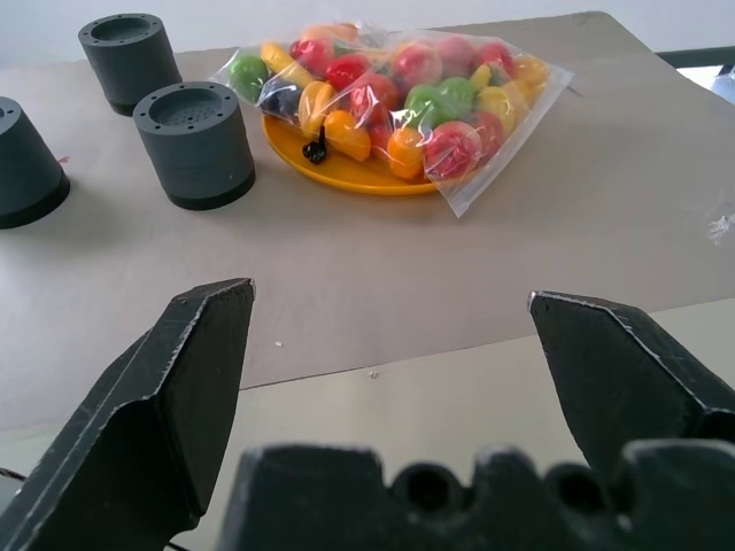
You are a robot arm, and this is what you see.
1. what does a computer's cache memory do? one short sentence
It keeps frequently used data close to the processor for faster access.
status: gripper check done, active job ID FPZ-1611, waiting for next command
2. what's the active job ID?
The active job ID is FPZ-1611.
3. What's the depth to the spot at (x=219, y=124)? Answer in a sentence.
Relative to the camera, the spot at (x=219, y=124) sits at a depth of 0.282 meters.
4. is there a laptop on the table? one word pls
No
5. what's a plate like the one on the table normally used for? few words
Holding or serving food
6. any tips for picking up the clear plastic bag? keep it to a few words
Grip gently, avoid tearing the plastic
7. Checking: how far is the yellow plate at pixel (x=345, y=172) from my camera right now? Answer in a sentence.
In camera coordinates, the yellow plate at pixel (x=345, y=172) has a depth of 0.330 meters.
